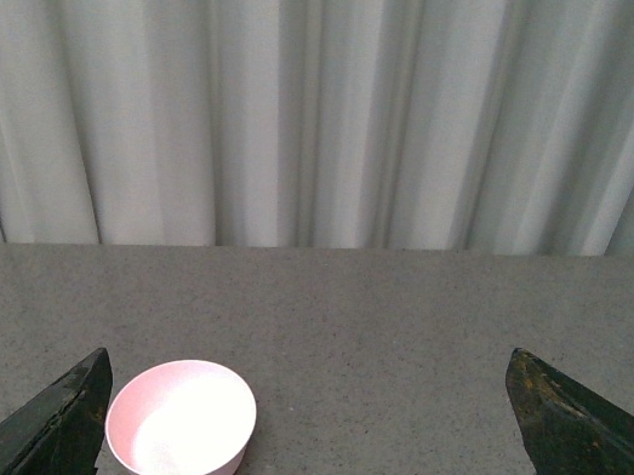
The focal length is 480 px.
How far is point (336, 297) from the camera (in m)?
0.62
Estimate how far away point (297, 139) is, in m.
0.67
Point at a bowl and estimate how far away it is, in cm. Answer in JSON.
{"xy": [180, 422], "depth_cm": 44.0}
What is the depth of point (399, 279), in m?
0.66
